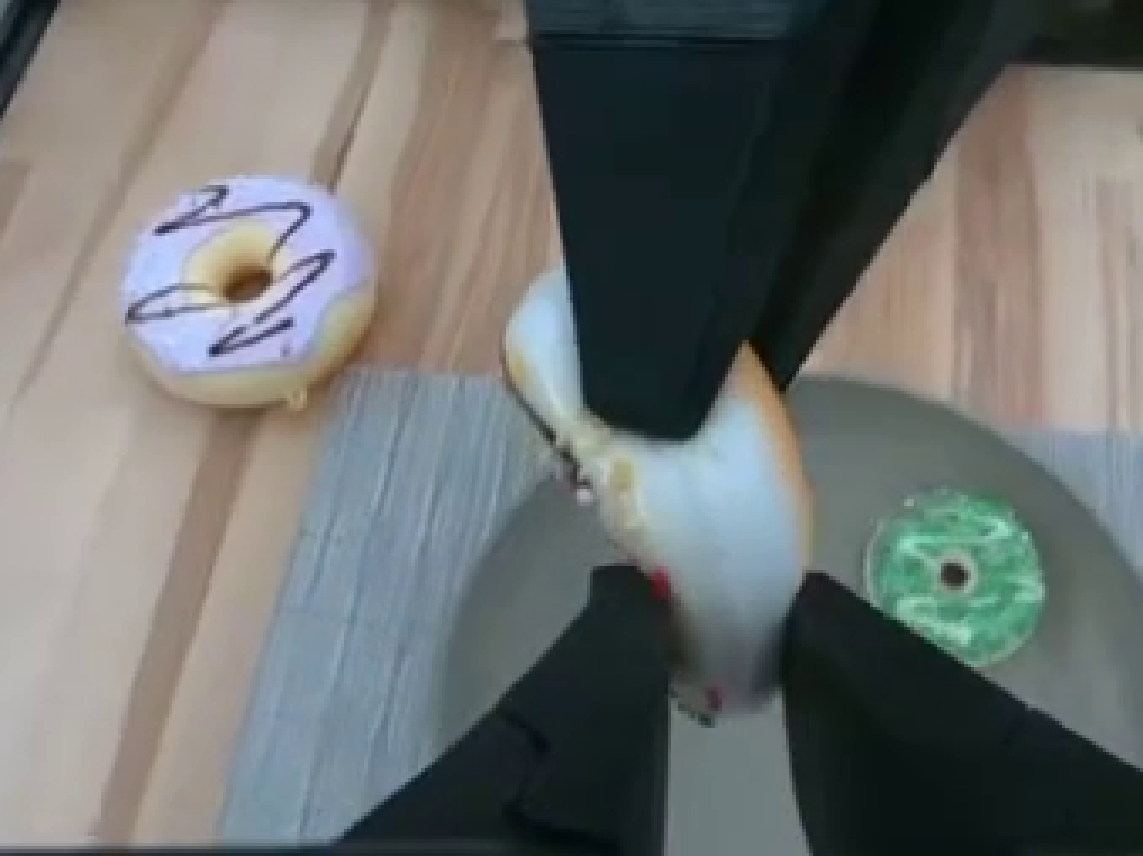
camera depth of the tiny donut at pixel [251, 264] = 35.8 centimetres
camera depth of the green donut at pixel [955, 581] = 30.3 centimetres
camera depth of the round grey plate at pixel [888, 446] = 32.5 centimetres
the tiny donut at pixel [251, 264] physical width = 8.0 centimetres
